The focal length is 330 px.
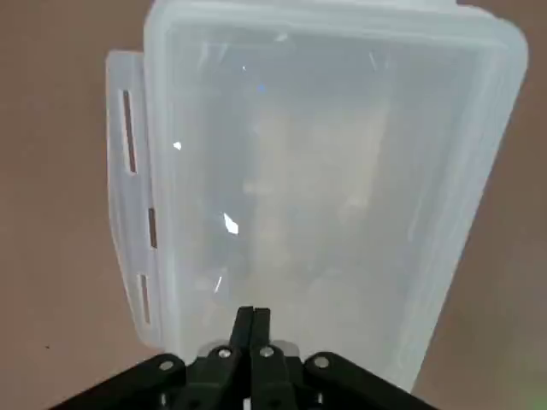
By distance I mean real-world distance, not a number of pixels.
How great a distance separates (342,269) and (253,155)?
0.413 ft

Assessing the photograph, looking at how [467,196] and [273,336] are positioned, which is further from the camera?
[273,336]

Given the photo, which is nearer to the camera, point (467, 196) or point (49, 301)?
point (467, 196)

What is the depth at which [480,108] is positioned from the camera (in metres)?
0.24

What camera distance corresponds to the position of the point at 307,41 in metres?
0.22

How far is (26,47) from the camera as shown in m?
0.24

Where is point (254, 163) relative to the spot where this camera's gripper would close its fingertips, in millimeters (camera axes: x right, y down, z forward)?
(-7, -87, 95)

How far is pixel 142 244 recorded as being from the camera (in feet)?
0.94

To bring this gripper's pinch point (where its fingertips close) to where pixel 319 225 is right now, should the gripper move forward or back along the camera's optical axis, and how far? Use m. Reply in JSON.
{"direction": "forward", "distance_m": 0.116}

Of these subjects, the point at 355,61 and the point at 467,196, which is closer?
the point at 355,61

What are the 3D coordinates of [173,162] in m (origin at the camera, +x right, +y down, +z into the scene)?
(-0.077, -0.033, 0.250)

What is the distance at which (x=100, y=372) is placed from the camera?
368 mm

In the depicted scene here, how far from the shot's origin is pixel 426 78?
23.1 cm

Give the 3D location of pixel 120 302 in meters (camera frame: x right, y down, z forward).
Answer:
(-0.154, 0.096, 0.328)

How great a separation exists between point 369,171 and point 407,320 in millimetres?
158

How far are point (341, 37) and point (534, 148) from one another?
0.588 ft

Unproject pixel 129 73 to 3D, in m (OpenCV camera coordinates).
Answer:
(-0.105, -0.096, 0.237)

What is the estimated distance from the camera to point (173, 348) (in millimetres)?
318

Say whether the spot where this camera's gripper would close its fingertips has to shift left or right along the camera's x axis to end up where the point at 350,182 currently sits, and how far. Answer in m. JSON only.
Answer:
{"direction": "right", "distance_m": 0.068}

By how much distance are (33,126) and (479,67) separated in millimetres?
337

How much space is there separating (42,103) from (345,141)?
232mm

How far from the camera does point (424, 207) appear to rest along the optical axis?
0.885ft

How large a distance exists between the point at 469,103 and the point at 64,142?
12.33 inches

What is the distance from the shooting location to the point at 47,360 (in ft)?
1.18

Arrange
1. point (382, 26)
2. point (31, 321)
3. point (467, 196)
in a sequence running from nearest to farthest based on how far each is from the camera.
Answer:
point (382, 26) < point (467, 196) < point (31, 321)

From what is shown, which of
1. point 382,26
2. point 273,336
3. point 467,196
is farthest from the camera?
point 273,336

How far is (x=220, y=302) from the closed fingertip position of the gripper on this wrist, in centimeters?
15.3
